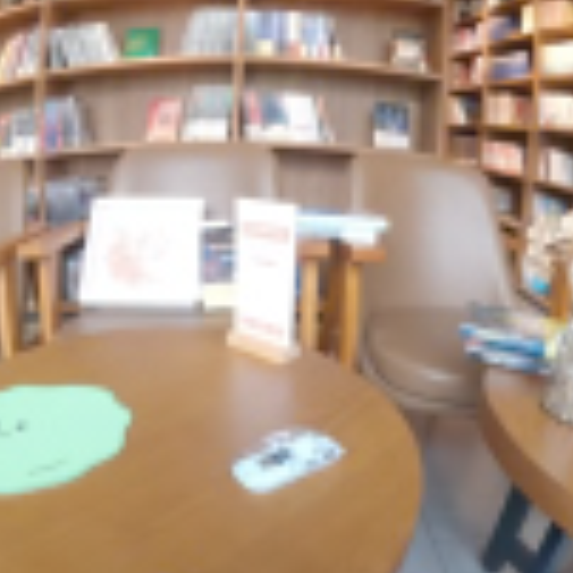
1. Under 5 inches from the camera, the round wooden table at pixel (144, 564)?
No.
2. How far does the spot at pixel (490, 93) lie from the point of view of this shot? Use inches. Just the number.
140.4
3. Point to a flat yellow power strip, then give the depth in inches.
Can't see any flat yellow power strip.
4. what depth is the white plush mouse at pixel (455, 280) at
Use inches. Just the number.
Not found.
